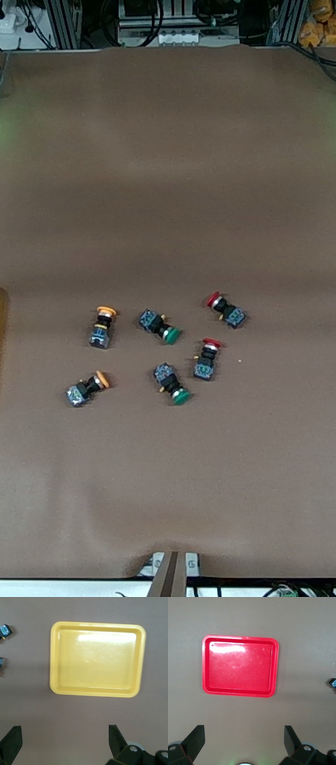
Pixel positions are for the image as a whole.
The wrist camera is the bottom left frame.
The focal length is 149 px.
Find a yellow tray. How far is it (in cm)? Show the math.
Position in the image: (97, 660)
Edges: (50, 657), (142, 661)
Size in the image = √((142 - 50)² + (661 - 657)²) = 92 px
Physical size ≈ 33.4 cm
Distance = focal length · physical size / size in the image = 149 · 33.4 / 92 = 54.1 cm
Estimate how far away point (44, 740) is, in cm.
62.2
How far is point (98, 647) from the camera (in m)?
0.55
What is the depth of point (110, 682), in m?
0.57
